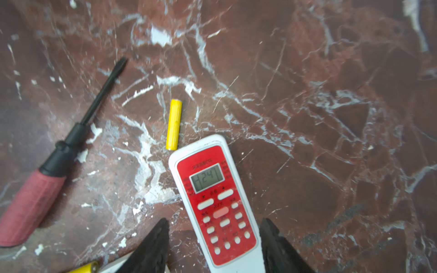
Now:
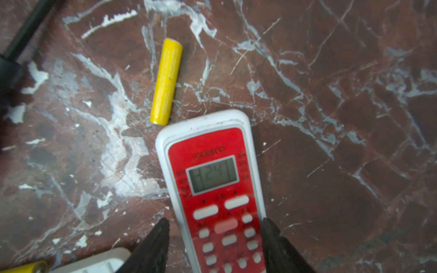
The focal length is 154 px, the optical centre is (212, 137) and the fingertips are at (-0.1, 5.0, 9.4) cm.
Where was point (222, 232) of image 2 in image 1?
[218, 217]
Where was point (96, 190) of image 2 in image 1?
[132, 202]
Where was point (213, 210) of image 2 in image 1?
[210, 202]
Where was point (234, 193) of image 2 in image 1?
[223, 188]
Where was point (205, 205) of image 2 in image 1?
[205, 199]
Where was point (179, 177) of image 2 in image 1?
[185, 182]
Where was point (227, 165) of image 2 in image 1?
[215, 170]
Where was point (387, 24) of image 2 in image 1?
[305, 68]
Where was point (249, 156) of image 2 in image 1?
[229, 162]
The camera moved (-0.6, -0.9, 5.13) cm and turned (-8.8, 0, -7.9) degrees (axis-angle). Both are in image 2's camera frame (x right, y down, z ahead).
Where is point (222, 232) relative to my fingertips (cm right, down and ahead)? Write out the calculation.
Match in image 1: (218, 217)
Lens distortion: small
Without the rotation = (218, 217) rotated by (8.8, 0, 7.9) degrees = (209, 189)
Parallax in y = 189 − 232 = -43 px
Pixels from centre = 189 − 137 = 52 px
Depth = (focal length × move down − pixels from centre × move ahead) ÷ parallax = (154 × (-0.9) − 52 × 5.13) ÷ (-43) = (-138.6 − 266.76) ÷ (-43) = -405.36 ÷ (-43) = 9.4 cm
Right of the camera ≈ 0.6 cm
Down from the camera ≈ 5.4 cm
Offset = (right, down, depth) − fingertips = (0.6, 5.4, 9.4) − (-0.1, 5.0, 9.4) = (0.7, 0.4, 0.0) cm
If I closed now, would that point be between the fingertips? yes
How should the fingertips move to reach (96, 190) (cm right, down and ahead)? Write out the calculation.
Match in image 1: (132, 202)
Lens distortion: small
Without the rotation = (132, 202) rotated by (8.8, 0, 7.9) degrees = (129, 165)
Parallax in x = 129 − 96 = 33 px
Pixels from centre = 129 − 212 = -83 px
Depth = (focal length × move right − pixels from centre × move ahead) ÷ parallax = (154 × (-0.6) − (-83) × 5.13) ÷ 33 = (-92.4 − (-425.79)) ÷ 33 = 333.39 ÷ 33 = 10.1 cm
Right of the camera ≈ -7.6 cm
Down from the camera ≈ 3.3 cm
Offset = (right, down, depth) − fingertips = (-7.6, 3.3, 10.1) − (-0.1, 5.0, 9.4) = (-7.5, -1.7, 0.7) cm
If I closed now, would that point be between the fingertips? no
